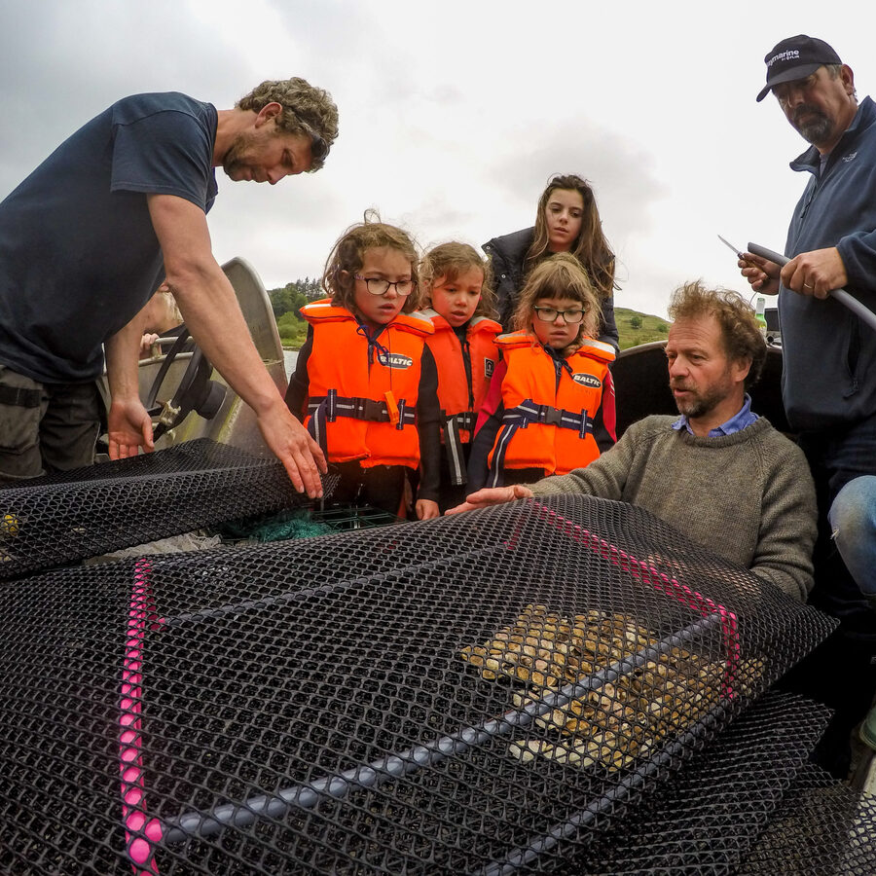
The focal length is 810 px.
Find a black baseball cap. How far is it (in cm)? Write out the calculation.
Position in the image: (795, 60)
Endpoints: (757, 94), (829, 45)
Size in pixels = sqrt((829 - 757)^2 + (94 - 45)^2) = 87 px
Physical size ≈ 20.4 cm
Distance = focal length * physical size / size in pixels = 810 * 20.4 / 87 = 189.9 cm
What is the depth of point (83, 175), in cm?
180.9
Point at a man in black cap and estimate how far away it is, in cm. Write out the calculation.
Position in the image: (833, 361)
Endpoints: (845, 770), (851, 69)
Size in pixels = sqrt((851 - 845)^2 + (770 - 69)^2) = 701 px
Physical size ≈ 155.5 cm
Distance = focal length * physical size / size in pixels = 810 * 155.5 / 701 = 179.7 cm
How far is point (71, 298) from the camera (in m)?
1.833
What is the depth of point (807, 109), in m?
1.928
